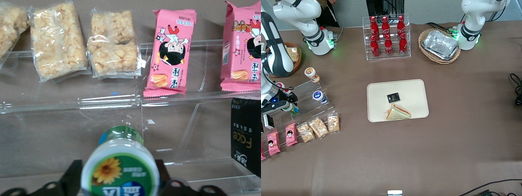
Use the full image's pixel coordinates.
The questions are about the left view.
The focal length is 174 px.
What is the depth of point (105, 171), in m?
0.12
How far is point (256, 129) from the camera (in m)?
0.16
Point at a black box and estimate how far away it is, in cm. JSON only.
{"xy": [251, 137], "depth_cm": 16.5}
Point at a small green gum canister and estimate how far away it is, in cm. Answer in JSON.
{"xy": [120, 182], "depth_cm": 11.8}
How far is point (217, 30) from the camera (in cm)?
28.8
